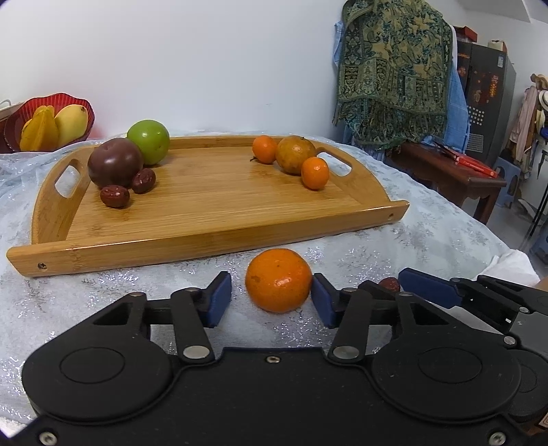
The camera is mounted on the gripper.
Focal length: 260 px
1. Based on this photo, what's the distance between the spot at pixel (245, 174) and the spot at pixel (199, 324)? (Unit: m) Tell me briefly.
About 0.249 m apart.
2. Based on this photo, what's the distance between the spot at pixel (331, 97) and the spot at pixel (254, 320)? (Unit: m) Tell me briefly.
About 0.797 m apart.
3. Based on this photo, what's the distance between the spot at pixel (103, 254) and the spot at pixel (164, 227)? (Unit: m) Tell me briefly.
About 0.062 m apart.
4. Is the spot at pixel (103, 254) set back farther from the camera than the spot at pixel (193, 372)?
yes
